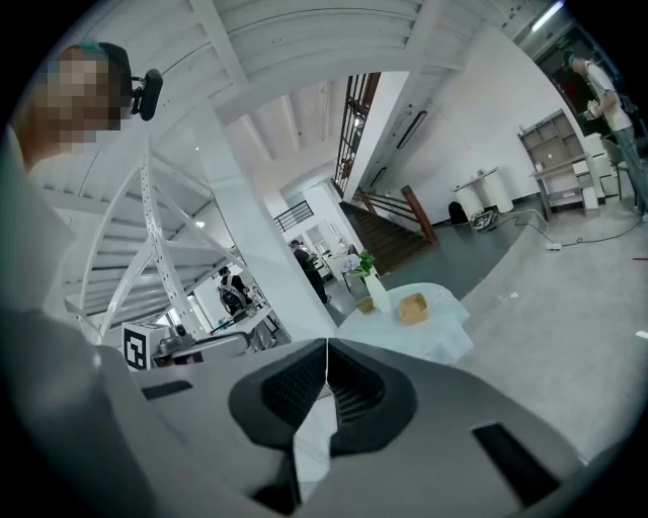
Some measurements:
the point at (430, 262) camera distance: 80.6 inches.
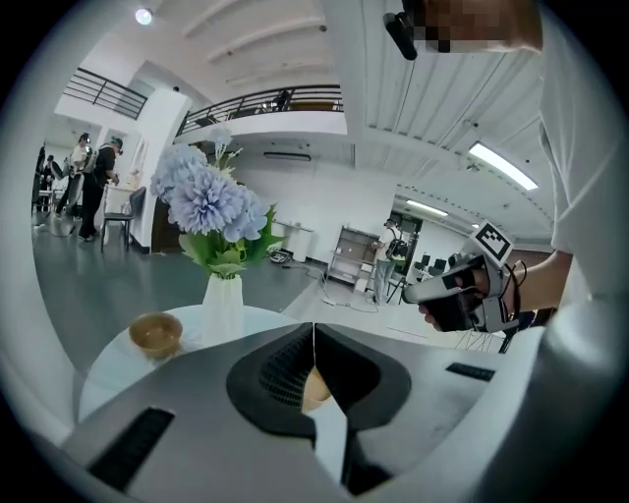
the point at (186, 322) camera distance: 11.9 inches.
